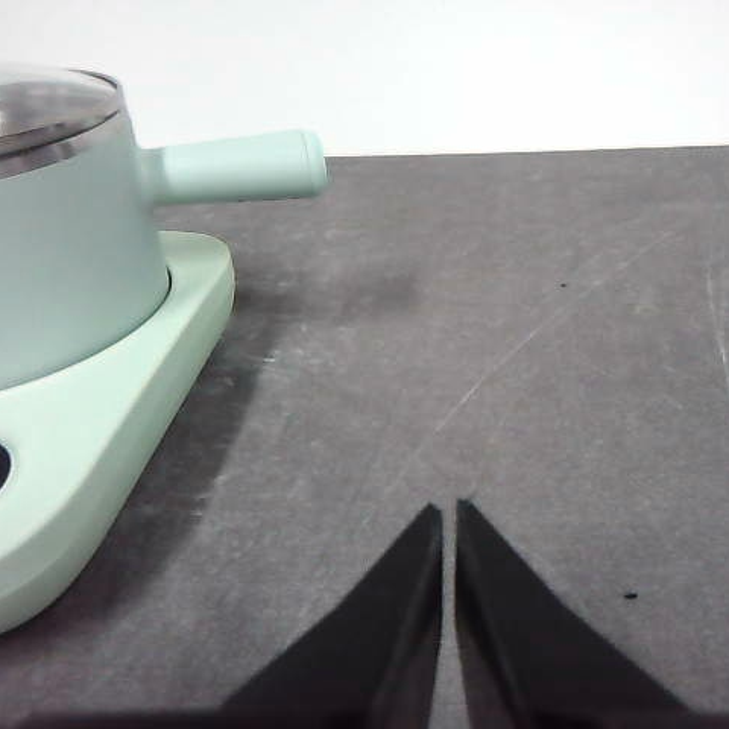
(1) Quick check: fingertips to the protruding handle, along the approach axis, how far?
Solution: 0.223 m
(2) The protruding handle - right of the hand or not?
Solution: no
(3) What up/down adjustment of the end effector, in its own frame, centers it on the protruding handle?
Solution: up: 0.042 m
